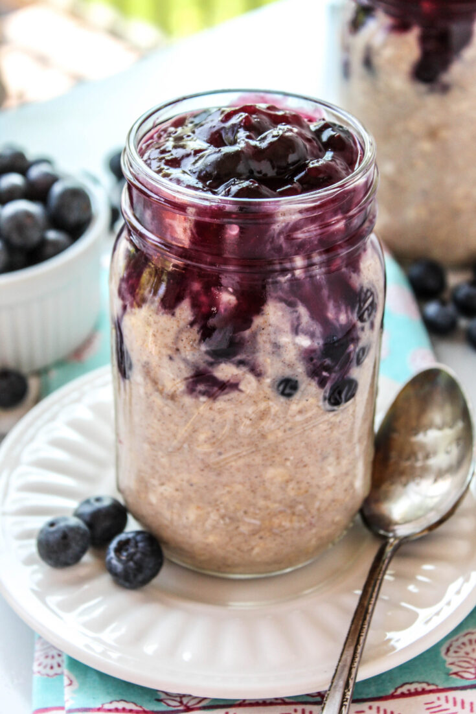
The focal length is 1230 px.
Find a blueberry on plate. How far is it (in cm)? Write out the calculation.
Pixel: (133, 558)
Edges: (117, 583), (151, 533)
Size in the image = sqrt((151 - 117)**2 + (583 - 533)**2) = 60 px
Real size ~ 1.8 cm
Depth = focal length * real size / size in the image = 1230 * 1.8 / 60 = 36.9 cm
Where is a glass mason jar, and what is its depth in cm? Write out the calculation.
Pixel: (246, 356)
Edges: (243, 573), (250, 95)
Size in the image = sqrt((250 - 243)**2 + (573 - 95)**2) = 478 px
Real size ~ 13.4 cm
Depth = focal length * real size / size in the image = 1230 * 13.4 / 478 = 34.5 cm
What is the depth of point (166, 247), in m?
0.333
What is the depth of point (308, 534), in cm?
37.1
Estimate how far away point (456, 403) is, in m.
0.421
